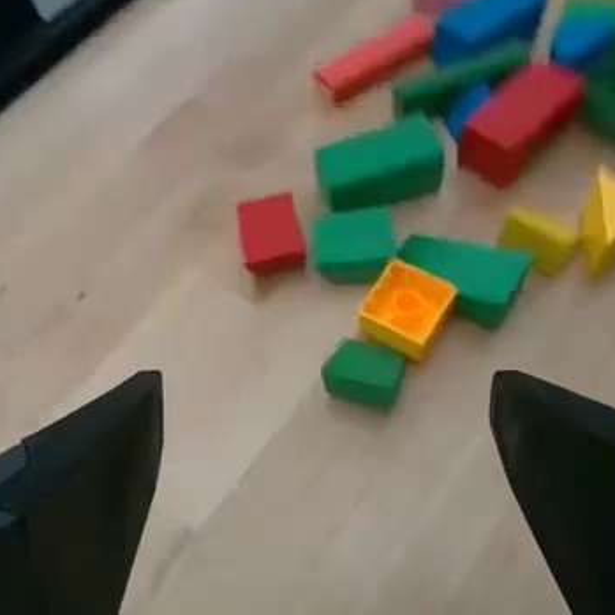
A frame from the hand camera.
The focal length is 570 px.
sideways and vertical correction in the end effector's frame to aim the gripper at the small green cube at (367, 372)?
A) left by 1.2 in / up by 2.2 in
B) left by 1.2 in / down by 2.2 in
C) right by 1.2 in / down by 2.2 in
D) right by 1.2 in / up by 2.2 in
C
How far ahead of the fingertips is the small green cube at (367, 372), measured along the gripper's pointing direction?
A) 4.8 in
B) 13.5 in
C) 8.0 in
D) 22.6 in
A
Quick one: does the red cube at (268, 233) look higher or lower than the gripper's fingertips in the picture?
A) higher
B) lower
A
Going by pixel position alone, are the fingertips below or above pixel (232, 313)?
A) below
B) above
A
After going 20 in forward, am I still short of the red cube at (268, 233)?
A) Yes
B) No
B
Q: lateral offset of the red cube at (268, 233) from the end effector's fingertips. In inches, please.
Left by 0.4 in.
